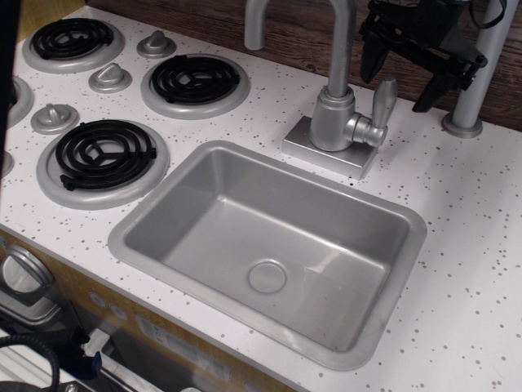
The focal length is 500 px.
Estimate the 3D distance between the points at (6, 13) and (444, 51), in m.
0.339
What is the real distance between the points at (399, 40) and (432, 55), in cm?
3.0
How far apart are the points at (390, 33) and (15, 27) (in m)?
0.346
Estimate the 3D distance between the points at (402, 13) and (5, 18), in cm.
34.4
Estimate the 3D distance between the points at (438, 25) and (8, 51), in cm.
32.6
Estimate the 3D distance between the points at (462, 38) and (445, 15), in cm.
4.0
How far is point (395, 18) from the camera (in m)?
0.395
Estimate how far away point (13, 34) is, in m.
0.125
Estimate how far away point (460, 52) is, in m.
0.384
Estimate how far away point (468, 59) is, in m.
0.381
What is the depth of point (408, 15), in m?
0.398
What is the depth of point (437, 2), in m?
0.358
